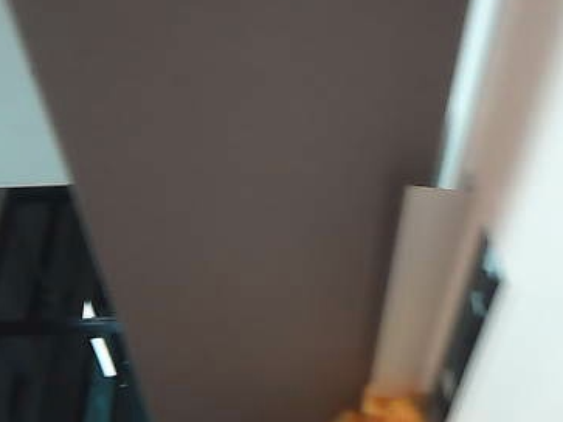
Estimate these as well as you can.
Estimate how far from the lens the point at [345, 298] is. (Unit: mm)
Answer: roughly 737 mm
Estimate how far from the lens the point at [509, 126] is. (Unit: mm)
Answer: roughly 501 mm
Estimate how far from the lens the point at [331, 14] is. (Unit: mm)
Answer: roughly 492 mm
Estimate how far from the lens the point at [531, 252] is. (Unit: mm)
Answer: roughly 472 mm
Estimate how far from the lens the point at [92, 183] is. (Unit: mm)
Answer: roughly 592 mm
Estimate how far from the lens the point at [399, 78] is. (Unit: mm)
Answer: roughly 536 mm
